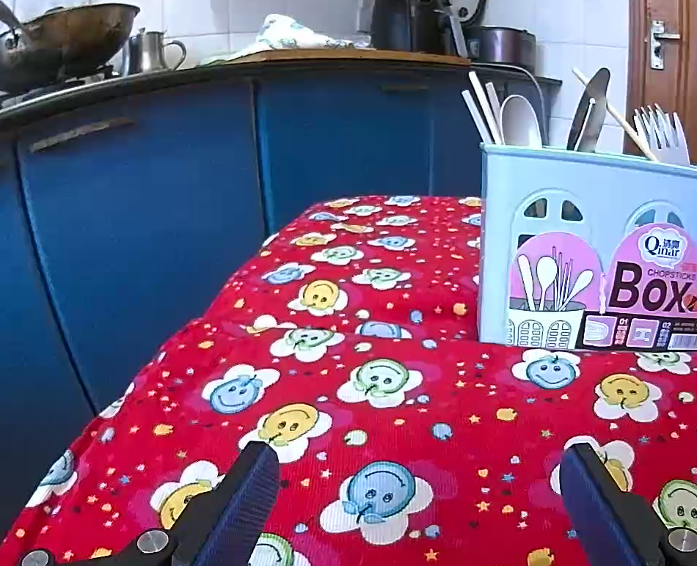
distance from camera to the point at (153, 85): 55 centimeters
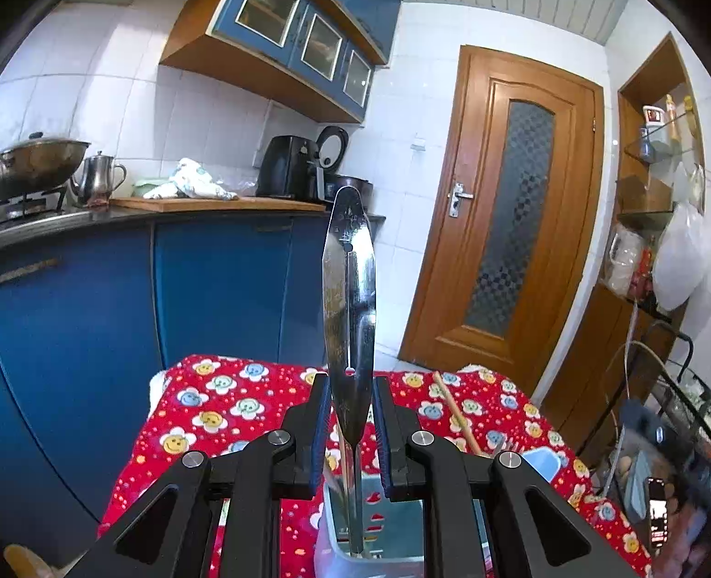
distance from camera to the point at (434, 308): 150 centimeters
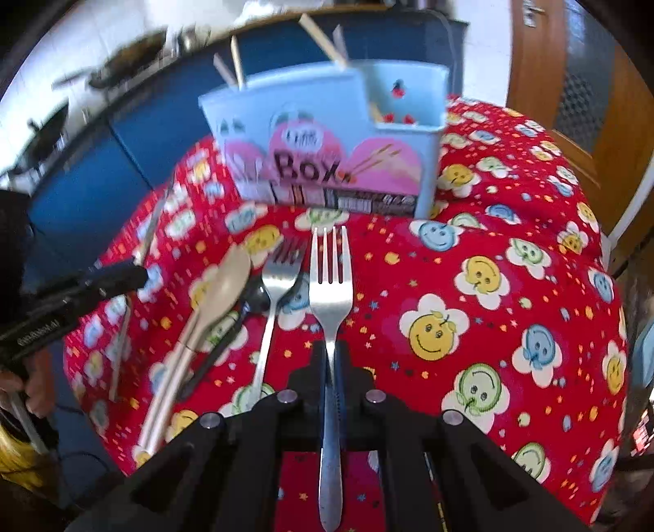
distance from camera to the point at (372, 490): 9 centimeters
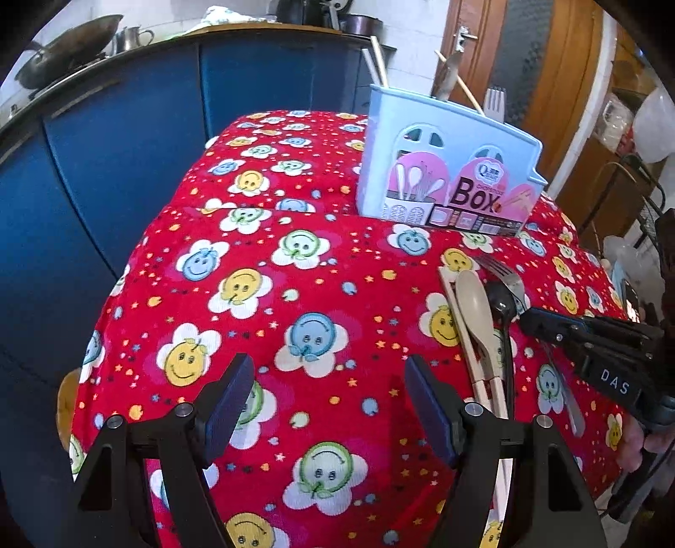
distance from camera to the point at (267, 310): 15 centimeters
